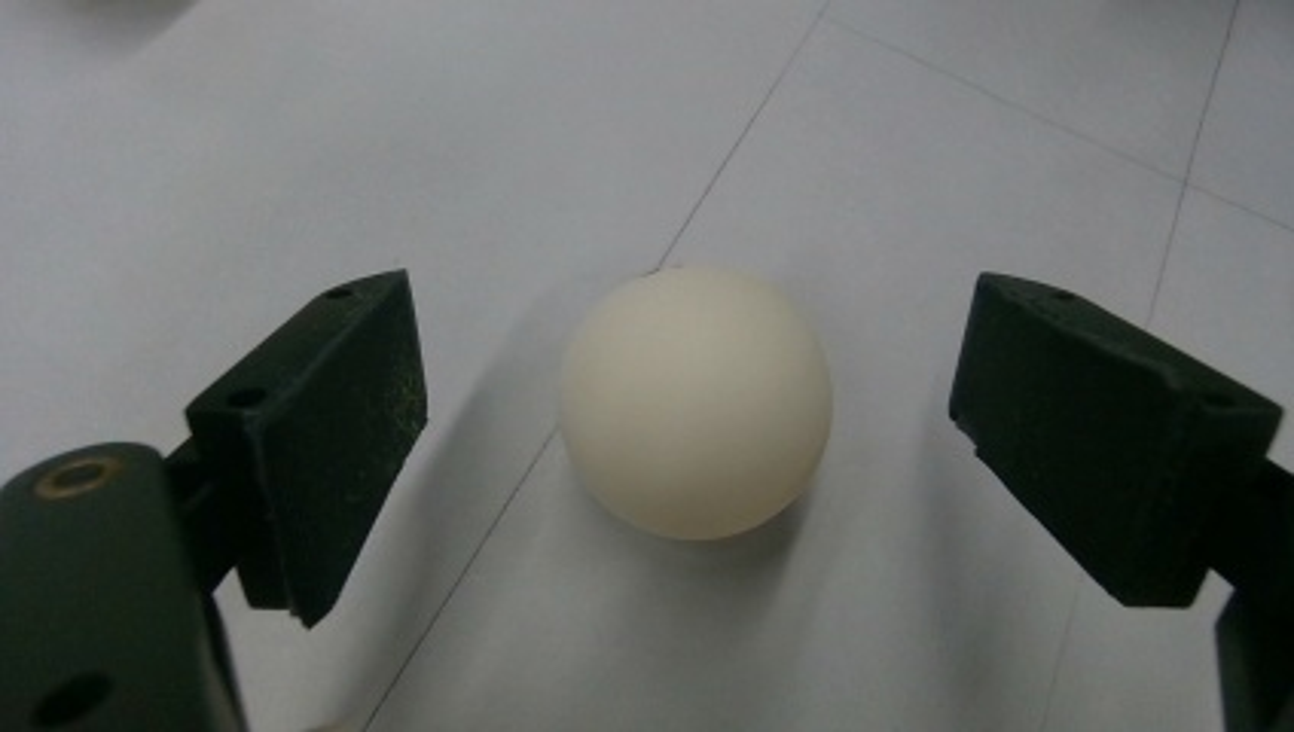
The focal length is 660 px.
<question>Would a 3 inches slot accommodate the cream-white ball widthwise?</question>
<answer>Yep.</answer>
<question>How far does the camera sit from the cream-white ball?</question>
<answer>The cream-white ball has a depth from the camera of 3.3 inches.</answer>
